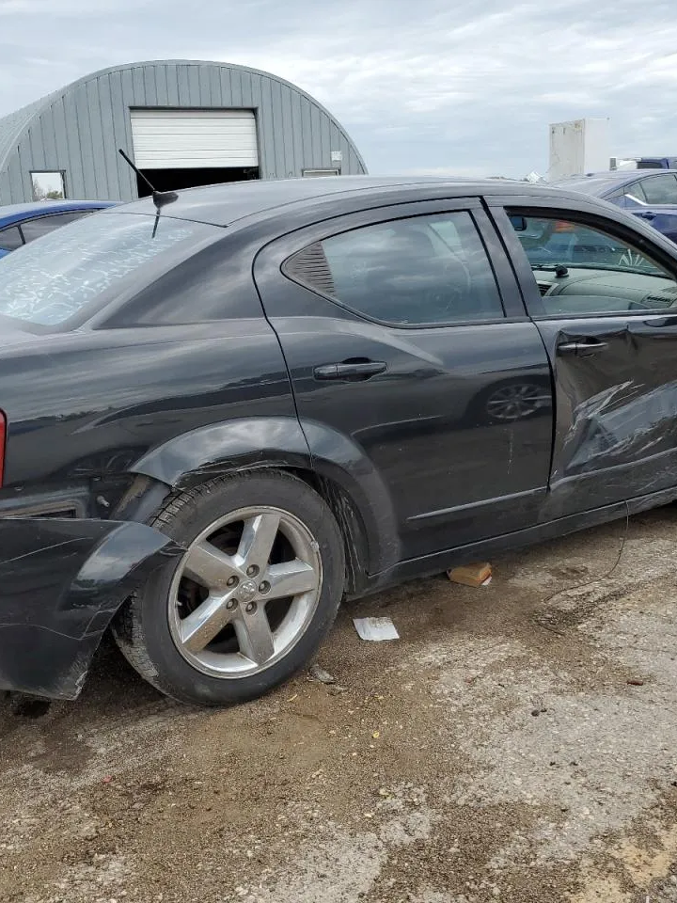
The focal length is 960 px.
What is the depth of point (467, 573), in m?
3.824
